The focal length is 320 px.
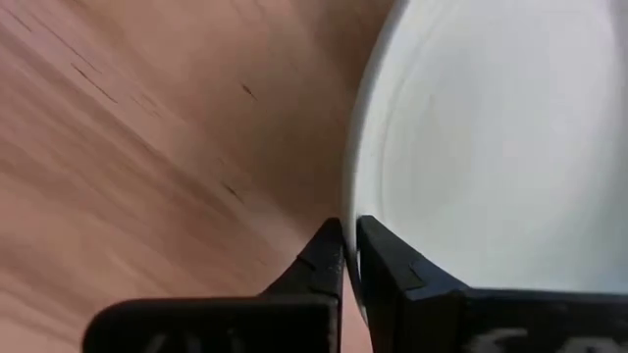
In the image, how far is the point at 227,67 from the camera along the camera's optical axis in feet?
0.303

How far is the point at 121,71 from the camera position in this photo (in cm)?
8.2

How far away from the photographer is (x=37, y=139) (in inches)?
3.15

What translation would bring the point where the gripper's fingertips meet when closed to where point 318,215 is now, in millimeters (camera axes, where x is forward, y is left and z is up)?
(13, 11, 4)

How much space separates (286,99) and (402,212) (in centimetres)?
6.2

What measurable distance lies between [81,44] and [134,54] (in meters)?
0.011

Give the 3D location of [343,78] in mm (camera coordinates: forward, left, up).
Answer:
(109, -8, 34)

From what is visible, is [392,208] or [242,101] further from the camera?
[392,208]

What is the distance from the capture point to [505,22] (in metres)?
0.116

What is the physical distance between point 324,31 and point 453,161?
7.1 cm

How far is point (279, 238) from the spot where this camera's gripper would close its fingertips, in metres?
0.028

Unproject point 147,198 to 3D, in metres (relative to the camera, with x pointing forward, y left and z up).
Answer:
(0.095, 0.052, -0.006)

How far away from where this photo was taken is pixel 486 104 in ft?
0.411

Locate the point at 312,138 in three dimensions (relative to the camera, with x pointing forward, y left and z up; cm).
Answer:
(11.1, 0.3, 1.3)

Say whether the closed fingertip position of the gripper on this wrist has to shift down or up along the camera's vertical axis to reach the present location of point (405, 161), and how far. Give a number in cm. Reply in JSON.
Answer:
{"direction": "up", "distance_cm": 2.5}

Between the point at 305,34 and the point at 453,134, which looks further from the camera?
the point at 453,134

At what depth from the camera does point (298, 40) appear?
0.098 meters

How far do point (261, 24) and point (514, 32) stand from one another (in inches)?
3.74

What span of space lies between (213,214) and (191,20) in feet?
0.191

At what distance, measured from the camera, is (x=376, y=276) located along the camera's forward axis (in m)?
0.077

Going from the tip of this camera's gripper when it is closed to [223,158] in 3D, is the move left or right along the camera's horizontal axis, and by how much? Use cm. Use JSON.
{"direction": "left", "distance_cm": 4.1}

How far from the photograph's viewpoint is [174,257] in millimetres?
104

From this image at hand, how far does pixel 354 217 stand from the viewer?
4.10 inches
